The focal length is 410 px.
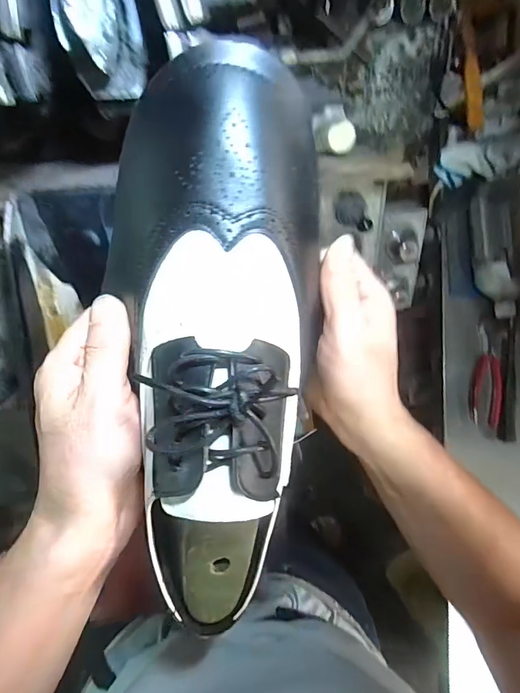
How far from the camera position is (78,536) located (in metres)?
0.20

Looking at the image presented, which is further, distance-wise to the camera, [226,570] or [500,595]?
[500,595]

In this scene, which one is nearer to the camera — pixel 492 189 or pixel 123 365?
pixel 123 365

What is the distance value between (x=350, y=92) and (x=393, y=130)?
4.22 inches

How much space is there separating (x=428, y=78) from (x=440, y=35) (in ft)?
0.20

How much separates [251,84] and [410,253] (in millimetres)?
485

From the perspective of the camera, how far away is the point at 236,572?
0.21m

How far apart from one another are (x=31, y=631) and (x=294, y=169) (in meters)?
0.28

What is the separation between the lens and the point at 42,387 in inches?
8.42

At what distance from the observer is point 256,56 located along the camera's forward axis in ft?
0.61

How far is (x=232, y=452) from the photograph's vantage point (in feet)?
0.57

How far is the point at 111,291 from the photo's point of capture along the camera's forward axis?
0.23 metres

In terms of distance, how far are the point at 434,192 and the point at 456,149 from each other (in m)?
0.08

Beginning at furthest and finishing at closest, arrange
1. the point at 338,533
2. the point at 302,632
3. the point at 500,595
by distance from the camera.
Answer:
the point at 338,533
the point at 302,632
the point at 500,595

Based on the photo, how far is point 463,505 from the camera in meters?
0.29

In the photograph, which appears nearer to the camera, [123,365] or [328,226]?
[123,365]

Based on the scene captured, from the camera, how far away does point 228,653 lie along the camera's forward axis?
0.32 m

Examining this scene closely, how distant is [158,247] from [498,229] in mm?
763

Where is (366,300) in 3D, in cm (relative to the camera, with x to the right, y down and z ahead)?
(6.5, -2.8, 25.3)

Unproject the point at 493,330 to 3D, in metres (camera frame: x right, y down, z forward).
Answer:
(0.409, -0.029, 0.724)

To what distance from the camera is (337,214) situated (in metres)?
0.59

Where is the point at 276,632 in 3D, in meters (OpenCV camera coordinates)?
(0.014, 0.243, 0.352)

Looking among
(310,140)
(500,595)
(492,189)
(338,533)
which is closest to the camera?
(310,140)
